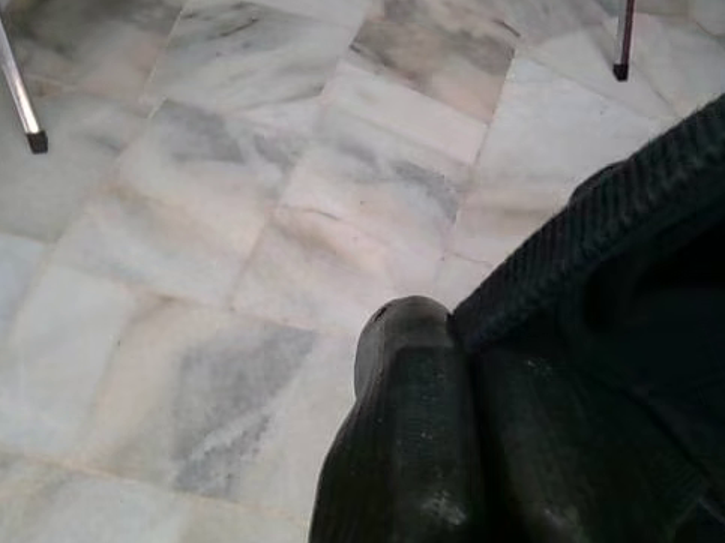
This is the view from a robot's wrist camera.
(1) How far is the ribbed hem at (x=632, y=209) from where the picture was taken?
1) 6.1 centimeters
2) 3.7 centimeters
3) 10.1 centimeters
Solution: 1) 6.1 centimeters
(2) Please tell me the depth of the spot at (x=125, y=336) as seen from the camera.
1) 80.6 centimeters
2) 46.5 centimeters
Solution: 1) 80.6 centimeters
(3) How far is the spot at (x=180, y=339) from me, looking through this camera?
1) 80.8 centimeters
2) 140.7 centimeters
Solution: 1) 80.8 centimeters
